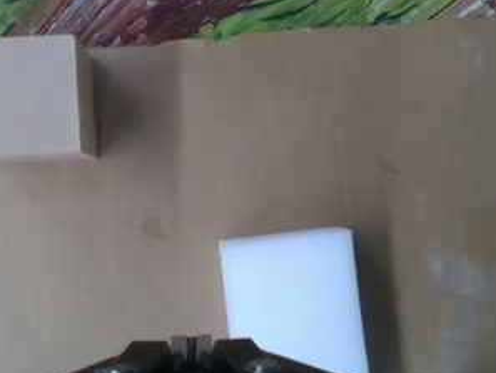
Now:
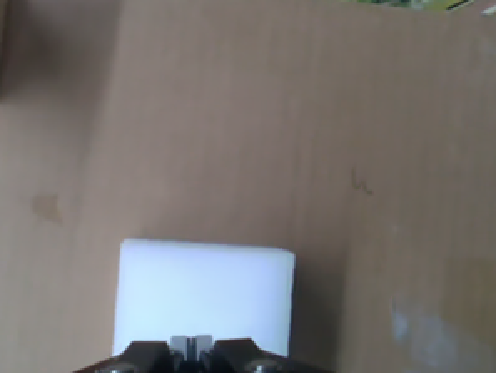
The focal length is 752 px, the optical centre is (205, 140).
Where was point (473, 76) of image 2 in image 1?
[459, 67]
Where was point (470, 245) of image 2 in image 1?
[479, 197]
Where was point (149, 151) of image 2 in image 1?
[222, 171]
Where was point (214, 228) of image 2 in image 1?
[283, 220]
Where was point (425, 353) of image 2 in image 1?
[460, 285]
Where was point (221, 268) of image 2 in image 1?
[298, 250]
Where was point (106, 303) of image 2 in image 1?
[212, 292]
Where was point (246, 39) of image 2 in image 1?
[280, 71]
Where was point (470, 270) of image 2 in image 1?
[483, 216]
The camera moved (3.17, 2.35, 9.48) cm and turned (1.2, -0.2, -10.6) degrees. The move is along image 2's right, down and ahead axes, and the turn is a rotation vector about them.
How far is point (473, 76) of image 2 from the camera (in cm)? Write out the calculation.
Same point in image 1: (459, 67)
Lens distortion: small
Without the rotation = (459, 67) rotated by (-1.2, 0.2, 10.6) degrees = (469, 131)
Disparity in y = 131 - 76 = 55 px
Pixels from centre = 131 - 140 = -9 px
Depth = (focal length * move down - pixels from centre * move ahead) / disparity = (752 * 2.35 - (-9) * 9.48) / 55 = (1767.2 - (-85.32)) / 55 = 1852.52 / 55 = 33.7 cm
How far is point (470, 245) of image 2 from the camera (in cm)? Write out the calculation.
Same point in image 1: (479, 197)
Lens distortion: small
Without the rotation = (479, 197) rotated by (-1.2, 0.2, 10.6) degrees = (466, 263)
Disparity in y = 263 - 245 = 18 px
Pixels from centre = 263 - 140 = 123 px
Depth = (focal length * move down - pixels from centre * move ahead) / disparity = (752 * 2.35 - 123 * 9.48) / 18 = (1767.2 - 1166.04) / 18 = 601.16 / 18 = 33.4 cm
